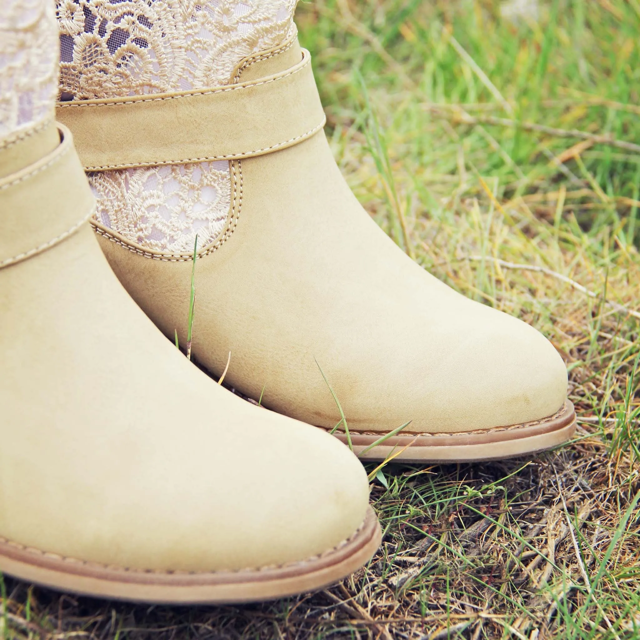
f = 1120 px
Which of these two is further from the camera: the tan ankle boot at (318, 282), point (103, 484)?

The tan ankle boot at (318, 282)

point (56, 399) or the rubber outsole at (470, 442) nearer to camera

Point (56, 399)

From the viewpoint of this shot, is the leather trim at (198, 122) under 100 cm away? (Y/N)

Y

Straight-line distance, the leather trim at (198, 122) to the tan ankle boot at (318, 282)?

Around 8.1 cm

